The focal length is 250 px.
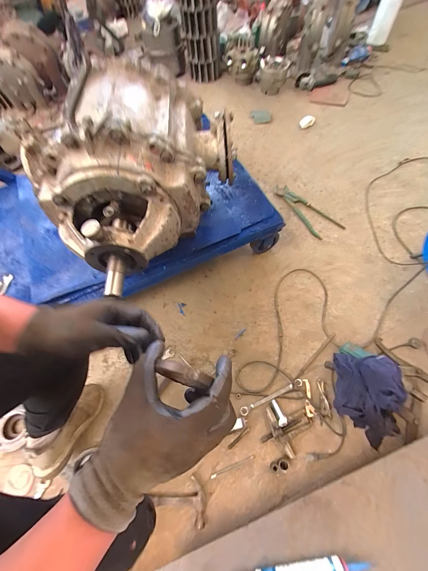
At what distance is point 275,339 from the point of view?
3.301 ft

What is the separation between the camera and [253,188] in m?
1.054

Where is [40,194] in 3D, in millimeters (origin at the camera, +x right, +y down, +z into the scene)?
(-465, -242, 666)

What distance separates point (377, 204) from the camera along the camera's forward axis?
4.239 ft

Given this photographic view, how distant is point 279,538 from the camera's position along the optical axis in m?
0.669

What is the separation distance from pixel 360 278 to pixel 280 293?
1.235 ft

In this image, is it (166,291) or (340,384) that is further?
(166,291)

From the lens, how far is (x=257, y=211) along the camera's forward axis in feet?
3.306

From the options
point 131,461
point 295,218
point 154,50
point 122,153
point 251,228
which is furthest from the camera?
point 154,50

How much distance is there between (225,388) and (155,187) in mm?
526

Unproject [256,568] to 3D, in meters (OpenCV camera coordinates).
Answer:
(0.109, 0.723, 0.637)

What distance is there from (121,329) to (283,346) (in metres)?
0.797

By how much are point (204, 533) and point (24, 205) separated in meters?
1.404

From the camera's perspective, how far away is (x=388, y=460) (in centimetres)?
73.7

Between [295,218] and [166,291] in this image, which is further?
[295,218]

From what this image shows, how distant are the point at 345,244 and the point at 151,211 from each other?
95.0 cm

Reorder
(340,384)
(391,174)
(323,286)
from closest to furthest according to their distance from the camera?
(340,384), (323,286), (391,174)

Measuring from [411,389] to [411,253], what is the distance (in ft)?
2.144

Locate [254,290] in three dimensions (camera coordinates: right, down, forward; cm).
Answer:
(17.9, 2.1, 109.0)

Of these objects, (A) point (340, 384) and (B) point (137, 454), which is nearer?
(B) point (137, 454)

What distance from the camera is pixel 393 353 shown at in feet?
3.124

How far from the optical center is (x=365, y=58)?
1.881 m

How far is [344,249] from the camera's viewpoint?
1.165m
